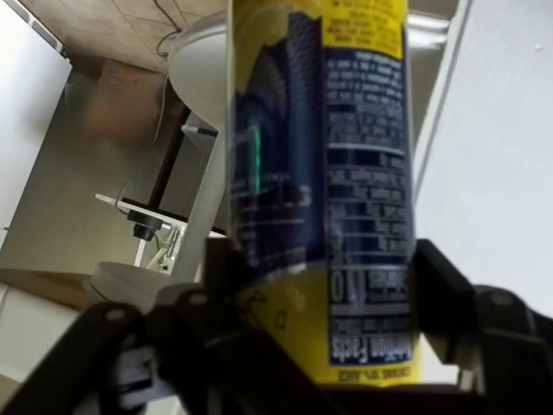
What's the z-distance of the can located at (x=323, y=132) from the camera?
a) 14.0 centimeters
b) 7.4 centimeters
a
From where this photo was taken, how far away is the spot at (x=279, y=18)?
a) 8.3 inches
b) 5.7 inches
b
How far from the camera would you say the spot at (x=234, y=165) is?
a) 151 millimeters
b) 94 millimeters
a
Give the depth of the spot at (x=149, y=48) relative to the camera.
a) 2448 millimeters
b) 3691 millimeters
a
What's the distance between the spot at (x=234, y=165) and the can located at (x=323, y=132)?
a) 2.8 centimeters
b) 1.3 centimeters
a
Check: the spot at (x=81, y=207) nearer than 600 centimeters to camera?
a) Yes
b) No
a
